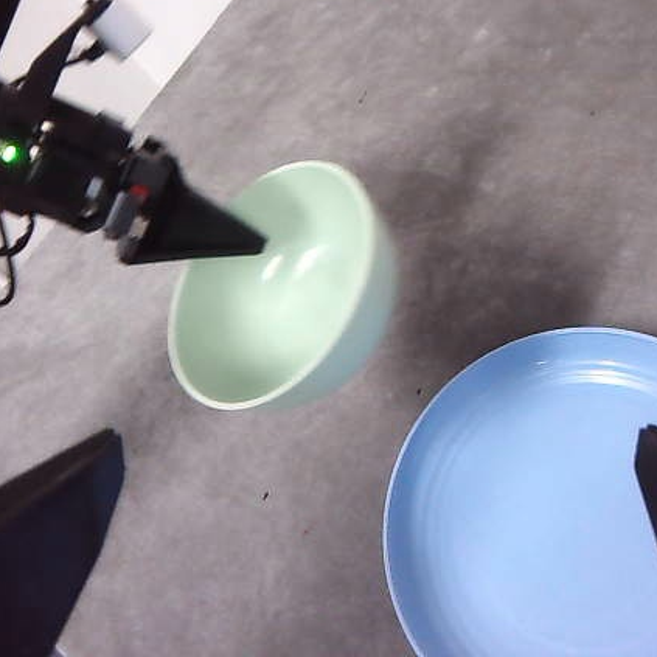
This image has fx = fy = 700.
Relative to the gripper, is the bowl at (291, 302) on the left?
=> Yep
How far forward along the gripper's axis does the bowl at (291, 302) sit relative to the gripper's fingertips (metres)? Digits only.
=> 0.283
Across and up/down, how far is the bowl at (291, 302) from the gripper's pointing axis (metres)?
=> left 0.053; down 0.091
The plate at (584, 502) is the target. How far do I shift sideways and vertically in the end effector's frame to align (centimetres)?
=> right 10.4; down 16.1
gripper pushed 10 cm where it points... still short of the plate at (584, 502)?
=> Yep
